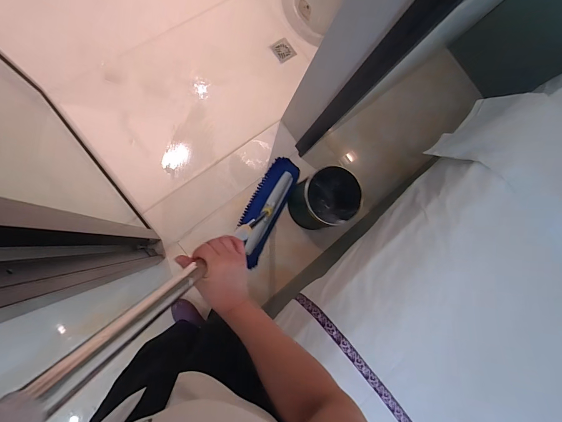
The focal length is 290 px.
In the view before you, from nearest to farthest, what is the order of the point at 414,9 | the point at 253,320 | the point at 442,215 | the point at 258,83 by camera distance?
the point at 253,320 → the point at 414,9 → the point at 442,215 → the point at 258,83

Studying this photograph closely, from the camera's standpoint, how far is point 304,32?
1.362m

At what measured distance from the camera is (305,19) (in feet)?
4.363

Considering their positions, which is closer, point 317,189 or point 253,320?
point 253,320

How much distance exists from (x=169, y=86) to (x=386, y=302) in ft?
3.888

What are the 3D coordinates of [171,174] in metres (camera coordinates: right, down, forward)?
(-0.454, -0.150, 1.215)

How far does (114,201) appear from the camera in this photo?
1.147 m

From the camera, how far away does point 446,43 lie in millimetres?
1305

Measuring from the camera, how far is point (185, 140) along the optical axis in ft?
4.080

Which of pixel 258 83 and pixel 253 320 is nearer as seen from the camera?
pixel 253 320

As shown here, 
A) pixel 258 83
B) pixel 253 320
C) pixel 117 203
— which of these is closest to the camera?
pixel 253 320

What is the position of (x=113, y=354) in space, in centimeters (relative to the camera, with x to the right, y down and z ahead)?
(-13.0, 11.2, 22.8)

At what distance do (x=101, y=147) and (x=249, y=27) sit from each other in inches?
32.88

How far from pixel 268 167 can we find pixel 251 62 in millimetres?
495

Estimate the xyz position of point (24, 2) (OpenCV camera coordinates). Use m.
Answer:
(-1.011, -0.819, 1.151)

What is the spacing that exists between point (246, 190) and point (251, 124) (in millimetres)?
298

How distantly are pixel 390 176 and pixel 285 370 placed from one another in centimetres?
120.7

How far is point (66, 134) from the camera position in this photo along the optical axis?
3.695ft

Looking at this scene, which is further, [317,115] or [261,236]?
[261,236]

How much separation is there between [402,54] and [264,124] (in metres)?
0.756

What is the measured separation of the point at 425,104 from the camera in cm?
133.4

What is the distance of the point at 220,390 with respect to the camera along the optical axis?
388 millimetres

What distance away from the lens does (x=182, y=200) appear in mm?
1216
